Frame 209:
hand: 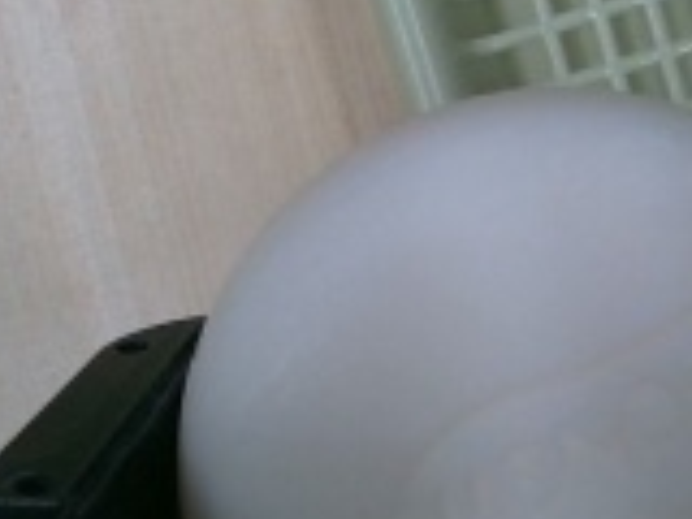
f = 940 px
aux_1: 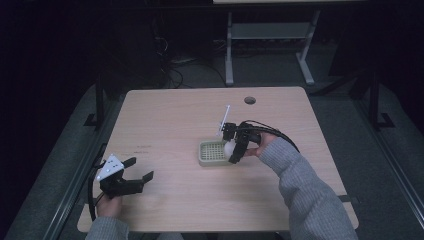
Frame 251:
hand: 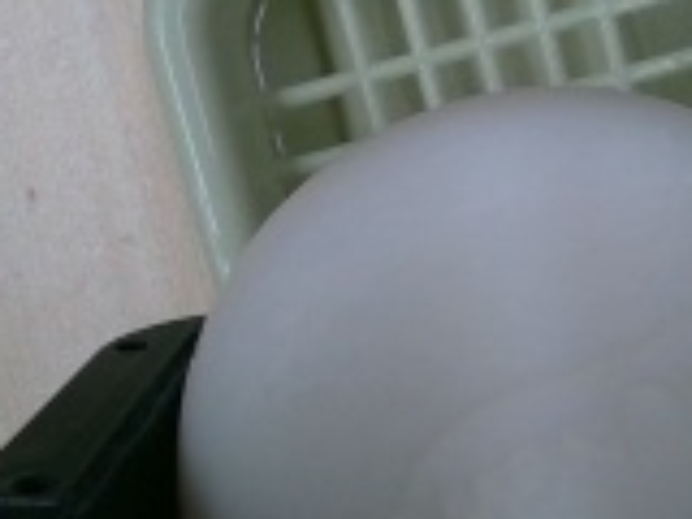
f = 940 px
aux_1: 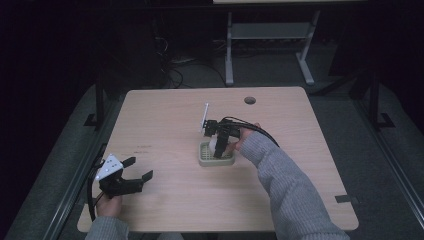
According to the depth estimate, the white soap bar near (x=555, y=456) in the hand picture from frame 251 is 2.5 in from the camera.
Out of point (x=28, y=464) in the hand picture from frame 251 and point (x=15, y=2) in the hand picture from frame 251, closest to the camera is point (x=28, y=464) in the hand picture from frame 251.
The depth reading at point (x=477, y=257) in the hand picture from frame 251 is 2.6 in.
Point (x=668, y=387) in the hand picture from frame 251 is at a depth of 2.5 in.
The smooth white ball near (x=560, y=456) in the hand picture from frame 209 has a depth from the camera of 2.5 in.
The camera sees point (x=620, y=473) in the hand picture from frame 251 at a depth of 2.5 in.
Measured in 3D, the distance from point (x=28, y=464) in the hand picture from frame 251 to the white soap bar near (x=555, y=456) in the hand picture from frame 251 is 1.5 in.
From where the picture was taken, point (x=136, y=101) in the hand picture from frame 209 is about 7.0 in away.
